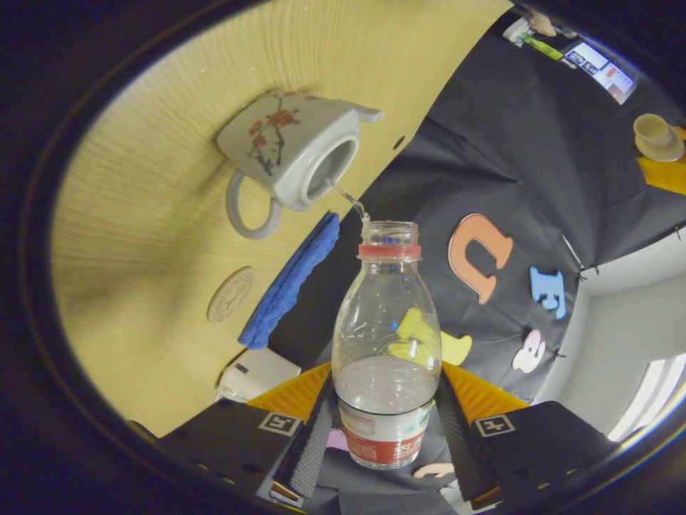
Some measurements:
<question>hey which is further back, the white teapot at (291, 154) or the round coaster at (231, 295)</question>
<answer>The round coaster is further.</answer>
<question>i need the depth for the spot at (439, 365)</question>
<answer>Close to 10.2cm.</answer>
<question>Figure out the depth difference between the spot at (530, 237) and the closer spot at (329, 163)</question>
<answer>By about 77.3cm.</answer>
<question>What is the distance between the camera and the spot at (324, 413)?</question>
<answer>Its depth is about 8.6cm.</answer>
